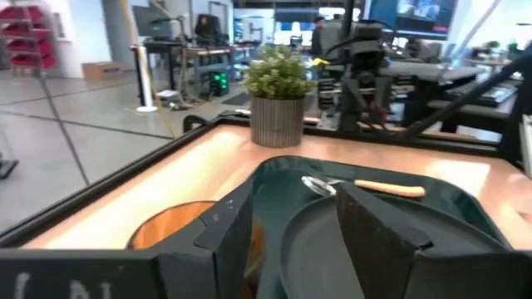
[request] Sideways bump of the orange handle with the gripper: trailing edge is right or left, camera view?
[reply] left
[request] If arms enter from the left and right edges of the photo and the nearer arm always does the grasp, should the left arm take the orange handle?
[reply] no
